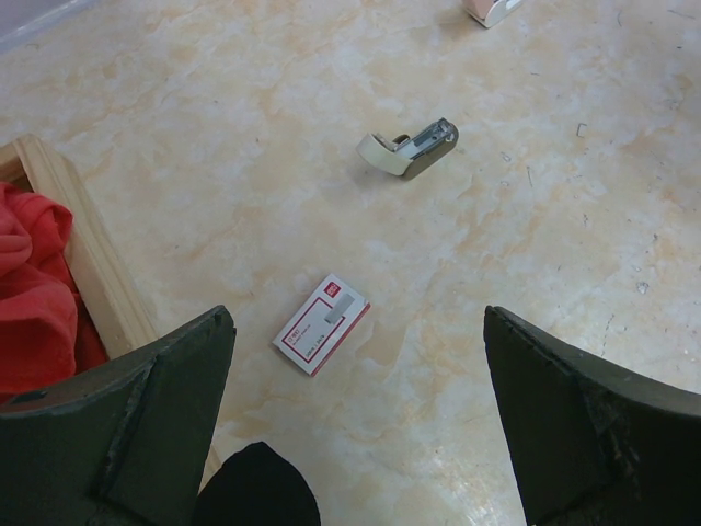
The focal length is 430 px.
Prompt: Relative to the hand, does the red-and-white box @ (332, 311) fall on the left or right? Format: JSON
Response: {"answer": "left"}

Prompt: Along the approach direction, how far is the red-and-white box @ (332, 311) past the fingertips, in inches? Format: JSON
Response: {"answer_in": 3.8}

